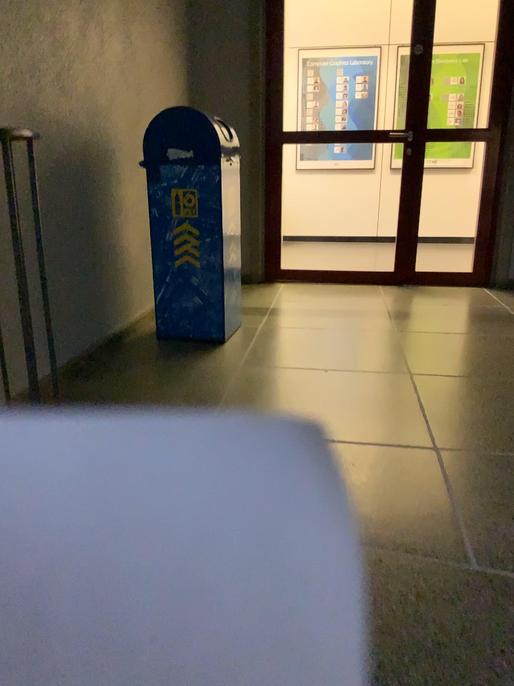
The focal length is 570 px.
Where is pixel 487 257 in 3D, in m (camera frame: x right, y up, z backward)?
(1.67, 0.56, -4.12)

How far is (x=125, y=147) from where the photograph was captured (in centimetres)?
291

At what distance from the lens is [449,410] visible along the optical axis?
204 centimetres

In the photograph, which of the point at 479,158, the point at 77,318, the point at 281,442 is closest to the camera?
the point at 281,442

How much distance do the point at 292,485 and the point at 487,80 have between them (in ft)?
11.2

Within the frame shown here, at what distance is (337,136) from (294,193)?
0.50 meters

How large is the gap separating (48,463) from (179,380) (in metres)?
0.72

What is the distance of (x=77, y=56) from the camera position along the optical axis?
2.33 m

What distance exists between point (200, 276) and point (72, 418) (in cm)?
110

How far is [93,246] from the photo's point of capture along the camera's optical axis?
8.36 feet

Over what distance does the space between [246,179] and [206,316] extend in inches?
70.3

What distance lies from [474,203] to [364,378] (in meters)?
2.33

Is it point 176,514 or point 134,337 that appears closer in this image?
point 176,514

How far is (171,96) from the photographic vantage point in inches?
141

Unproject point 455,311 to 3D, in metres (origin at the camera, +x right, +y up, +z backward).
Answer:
(1.21, 0.15, -3.45)

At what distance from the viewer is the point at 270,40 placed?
4.00 m

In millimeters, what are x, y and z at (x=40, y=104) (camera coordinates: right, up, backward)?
(-779, 833, -2061)

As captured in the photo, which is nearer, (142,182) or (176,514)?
(176,514)

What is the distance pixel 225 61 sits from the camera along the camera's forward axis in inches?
159

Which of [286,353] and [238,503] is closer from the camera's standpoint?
[238,503]

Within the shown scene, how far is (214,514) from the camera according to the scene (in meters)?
1.54

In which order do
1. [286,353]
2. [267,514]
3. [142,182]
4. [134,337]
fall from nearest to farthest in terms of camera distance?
1. [267,514]
2. [286,353]
3. [134,337]
4. [142,182]

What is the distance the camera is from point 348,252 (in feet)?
14.3
